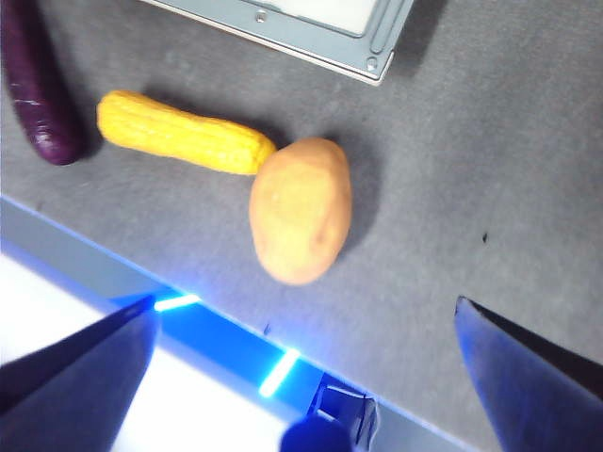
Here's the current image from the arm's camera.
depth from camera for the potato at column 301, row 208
0.240 meters, roughly.

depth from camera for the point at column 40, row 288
0.366 meters, roughly.

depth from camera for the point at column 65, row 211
0.356 meters, roughly.

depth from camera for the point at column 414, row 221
0.286 meters, roughly.

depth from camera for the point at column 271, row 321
0.315 meters, roughly.

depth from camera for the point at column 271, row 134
0.308 meters, roughly.

